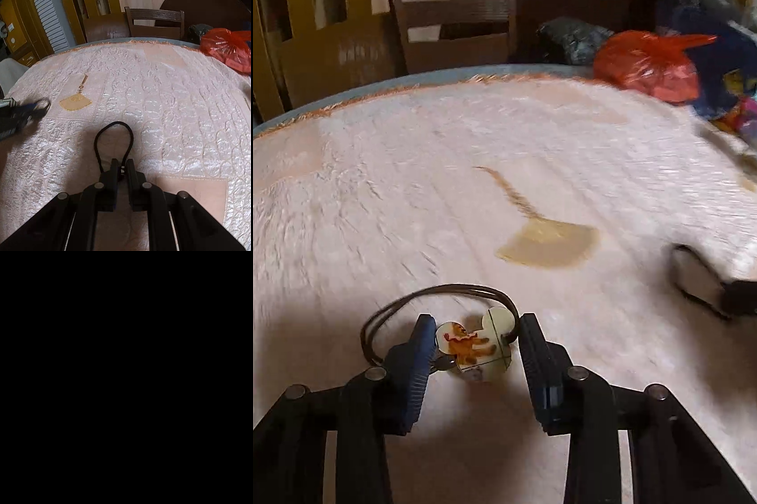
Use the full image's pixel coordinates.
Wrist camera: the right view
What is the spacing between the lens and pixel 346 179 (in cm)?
20.0

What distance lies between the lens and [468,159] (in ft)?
0.739

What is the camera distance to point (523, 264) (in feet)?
0.539

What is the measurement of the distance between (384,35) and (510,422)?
0.873 meters

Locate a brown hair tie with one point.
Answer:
(406, 308)

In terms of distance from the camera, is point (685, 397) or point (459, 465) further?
point (685, 397)

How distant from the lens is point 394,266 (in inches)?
6.09

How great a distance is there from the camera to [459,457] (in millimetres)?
97

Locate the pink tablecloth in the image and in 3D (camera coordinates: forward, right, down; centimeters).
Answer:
(389,201), at (18.7, -8.4, -3.7)

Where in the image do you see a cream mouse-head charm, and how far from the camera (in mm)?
(477, 346), 114 mm

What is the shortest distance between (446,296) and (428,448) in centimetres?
8.1

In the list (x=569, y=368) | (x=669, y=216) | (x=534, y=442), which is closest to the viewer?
(x=569, y=368)

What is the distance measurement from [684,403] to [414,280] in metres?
0.175

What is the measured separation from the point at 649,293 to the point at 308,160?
322mm

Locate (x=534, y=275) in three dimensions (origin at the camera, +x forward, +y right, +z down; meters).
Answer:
(0.161, 0.017, 0.013)

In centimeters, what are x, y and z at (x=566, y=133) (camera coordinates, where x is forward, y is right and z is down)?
(27.1, 6.8, -12.6)

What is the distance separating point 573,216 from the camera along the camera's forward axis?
194mm

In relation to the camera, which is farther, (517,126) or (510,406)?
(517,126)

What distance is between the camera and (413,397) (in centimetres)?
7.2

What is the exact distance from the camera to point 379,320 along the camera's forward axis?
0.436ft
